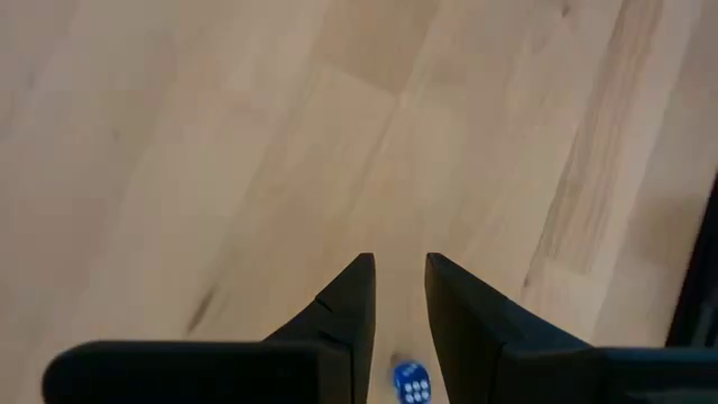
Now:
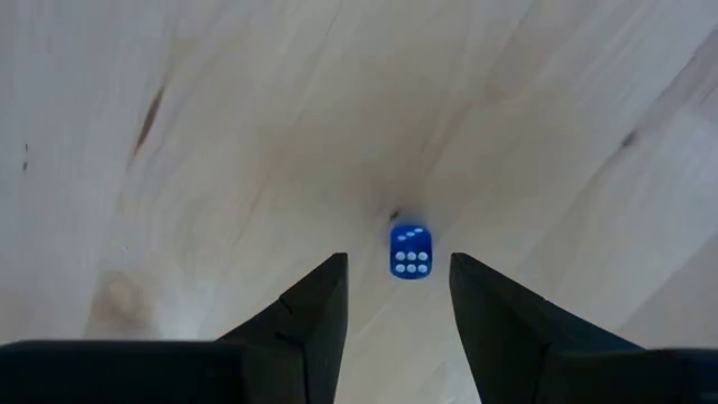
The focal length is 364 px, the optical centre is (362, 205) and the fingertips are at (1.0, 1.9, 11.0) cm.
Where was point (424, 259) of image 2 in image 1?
[425, 387]
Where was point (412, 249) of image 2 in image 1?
[415, 380]
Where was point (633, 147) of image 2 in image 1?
[530, 287]
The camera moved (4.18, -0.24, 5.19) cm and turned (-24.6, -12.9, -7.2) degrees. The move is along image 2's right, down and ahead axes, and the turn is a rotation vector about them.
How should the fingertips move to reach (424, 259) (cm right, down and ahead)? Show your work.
Same point in image 1: (425, 387)
Lens distortion: small
Corrected for the turn = (425, 387) rotated by (24.6, 12.9, 7.2) degrees = (490, 233)
Shift in x = 490 - 424 = 66 px
Pixels from centre = 490 - 362 = 128 px
Depth = (focal length × move right - pixels from centre × move ahead) / shift = (364 × 4.18 - 128 × 5.19) / 66 = (1521.52 - 664.32) / 66 = 857.2 / 66 = 13.0 cm
Right of the camera = (x - centre x) × depth / focal length = (424 - 362) × 13.0 / 364 = 2.2 cm
Down from the camera = (y - centre y) × depth / focal length = (259 - 205) × 13.0 / 364 = 1.9 cm
From the fingertips = (right, down, depth) - fingertips = (2.2, 1.9, 13.0) - (1.0, 1.9, 11.0) = (1.2, 0.0, 2.0) cm
Between the fingers? no
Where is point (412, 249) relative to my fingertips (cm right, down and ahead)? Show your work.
Same point in image 1: (415, 380)
Lens distortion: small
Corrected for the turn = (415, 380) rotated by (24.6, 12.9, 7.2) degrees = (481, 226)
Shift in x = 481 - 412 = 69 px
Pixels from centre = 481 - 362 = 119 px
Depth = (focal length × move right - pixels from centre × move ahead) / shift = (364 × 4.18 - 119 × 5.19) / 69 = (1521.52 - 617.61) / 69 = 903.91 / 69 = 13.1 cm
Right of the camera = (x - centre x) × depth / focal length = (412 - 362) × 13.1 / 364 = 1.8 cm
Down from the camera = (y - centre y) × depth / focal length = (249 - 205) × 13.1 / 364 = 1.6 cm
From the fingertips = (right, down, depth) - fingertips = (1.8, 1.6, 13.1) - (1.0, 1.9, 11.0) = (0.8, -0.3, 2.1) cm
Between the fingers? no
